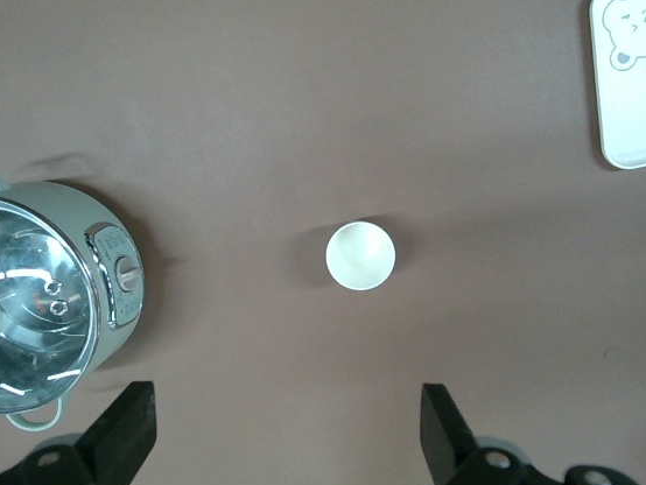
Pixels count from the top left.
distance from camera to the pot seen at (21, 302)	527 mm
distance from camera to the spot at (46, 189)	510 mm
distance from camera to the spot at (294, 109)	553 mm
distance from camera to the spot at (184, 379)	625 mm
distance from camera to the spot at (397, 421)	633 mm
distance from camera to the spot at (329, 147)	562 mm
